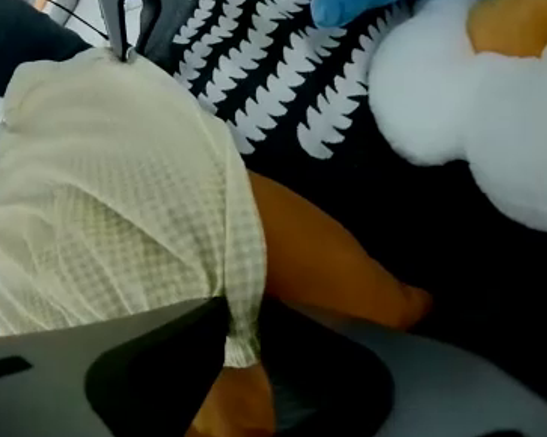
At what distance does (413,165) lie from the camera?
0.560ft

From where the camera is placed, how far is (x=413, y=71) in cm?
14.9

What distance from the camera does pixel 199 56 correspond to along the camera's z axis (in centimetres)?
23.9

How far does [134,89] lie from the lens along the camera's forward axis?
0.161 metres

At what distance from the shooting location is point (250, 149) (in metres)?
0.225

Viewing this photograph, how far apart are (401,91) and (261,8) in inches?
7.85

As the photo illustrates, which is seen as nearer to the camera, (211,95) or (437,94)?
(437,94)

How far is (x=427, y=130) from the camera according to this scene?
14.8cm

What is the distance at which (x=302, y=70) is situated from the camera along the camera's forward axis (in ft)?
0.676

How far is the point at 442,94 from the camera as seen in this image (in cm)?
13.4

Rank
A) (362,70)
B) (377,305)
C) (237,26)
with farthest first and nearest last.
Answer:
(237,26)
(362,70)
(377,305)

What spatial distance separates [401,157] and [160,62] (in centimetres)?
33.9

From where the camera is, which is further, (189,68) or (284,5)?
(189,68)

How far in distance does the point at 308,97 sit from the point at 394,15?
0.446 ft

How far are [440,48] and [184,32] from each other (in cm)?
32.3

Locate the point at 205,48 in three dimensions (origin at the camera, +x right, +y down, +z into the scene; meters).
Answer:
(-0.085, -0.219, 0.236)

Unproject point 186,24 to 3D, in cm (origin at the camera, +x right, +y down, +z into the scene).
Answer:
(-12.6, -28.6, 24.9)
